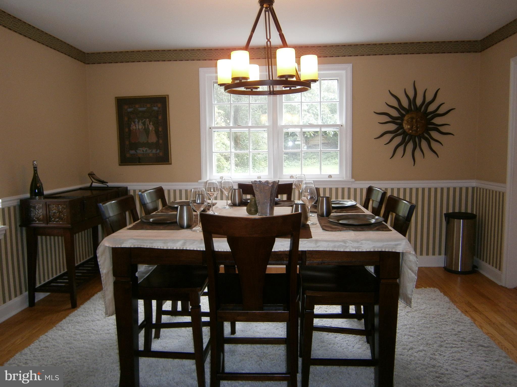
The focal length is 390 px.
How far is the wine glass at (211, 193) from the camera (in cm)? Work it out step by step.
Edges: (212, 180), (210, 213)
True span ≈ 22.6 cm
Span in pixels = √((212 - 210)² + (213 - 180)²) = 33 px
Depth = focal length · true span / span in pixels = 390 · 22.6 / 33 = 267.1 cm
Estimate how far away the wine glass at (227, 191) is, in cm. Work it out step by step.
Edges: (226, 178), (226, 208)
True span ≈ 22.2 cm
Span in pixels = 208 - 178 = 30 px
Depth = focal length · true span / span in pixels = 390 · 22.2 / 30 = 288.6 cm
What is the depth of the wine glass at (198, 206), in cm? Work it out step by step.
Edges: (198, 187), (198, 232)
True span ≈ 22.8 cm
Span in pixels = 232 - 187 = 45 px
Depth = focal length · true span / span in pixels = 390 · 22.8 / 45 = 197.6 cm
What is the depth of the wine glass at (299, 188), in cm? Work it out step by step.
Edges: (302, 174), (296, 198)
True span ≈ 19.9 cm
Span in pixels = √((302 - 296)² + (198 - 174)²) = 25 px
Depth = focal length · true span / span in pixels = 390 · 19.9 / 25 = 310.4 cm
